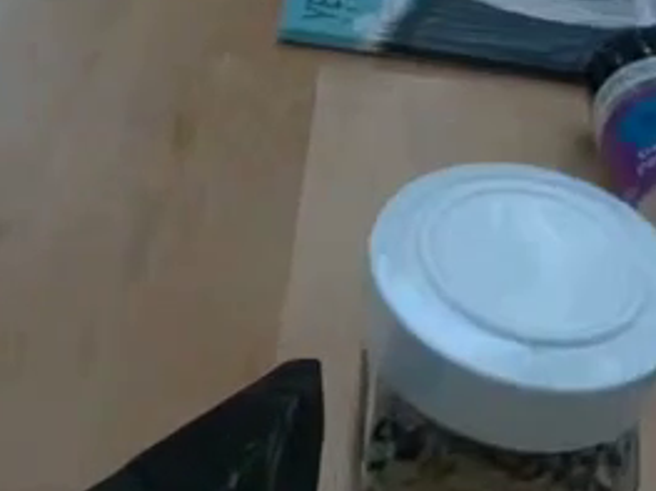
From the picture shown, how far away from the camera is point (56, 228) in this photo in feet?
0.867

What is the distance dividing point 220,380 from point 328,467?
39 millimetres

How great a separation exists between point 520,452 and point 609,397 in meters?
0.017

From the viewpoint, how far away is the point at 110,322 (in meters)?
0.237

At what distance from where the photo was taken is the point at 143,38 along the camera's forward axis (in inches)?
14.01

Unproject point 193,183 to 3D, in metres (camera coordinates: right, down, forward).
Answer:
(-0.045, -0.021, 0.286)

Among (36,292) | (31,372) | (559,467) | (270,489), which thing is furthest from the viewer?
(36,292)

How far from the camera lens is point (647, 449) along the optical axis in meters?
0.211

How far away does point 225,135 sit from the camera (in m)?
0.308

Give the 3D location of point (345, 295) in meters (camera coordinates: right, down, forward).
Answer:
(0.006, 0.015, 0.249)

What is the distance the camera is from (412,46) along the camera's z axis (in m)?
0.358

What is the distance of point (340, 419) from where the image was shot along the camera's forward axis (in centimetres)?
21.5

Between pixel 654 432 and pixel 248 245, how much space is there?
0.446 ft

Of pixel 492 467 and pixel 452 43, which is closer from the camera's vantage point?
pixel 492 467

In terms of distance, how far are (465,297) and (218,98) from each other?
242mm

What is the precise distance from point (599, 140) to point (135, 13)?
0.692ft

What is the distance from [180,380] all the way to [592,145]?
193 millimetres

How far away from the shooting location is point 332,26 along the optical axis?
1.190ft

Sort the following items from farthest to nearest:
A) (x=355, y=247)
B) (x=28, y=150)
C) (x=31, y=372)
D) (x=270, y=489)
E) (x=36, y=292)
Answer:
(x=28, y=150) → (x=355, y=247) → (x=36, y=292) → (x=31, y=372) → (x=270, y=489)

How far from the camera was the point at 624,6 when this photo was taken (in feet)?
1.327

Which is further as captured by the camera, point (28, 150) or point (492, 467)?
point (28, 150)

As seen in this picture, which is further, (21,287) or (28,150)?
(28,150)

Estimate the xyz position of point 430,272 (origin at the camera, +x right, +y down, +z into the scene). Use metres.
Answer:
(0.013, 0.004, 0.103)
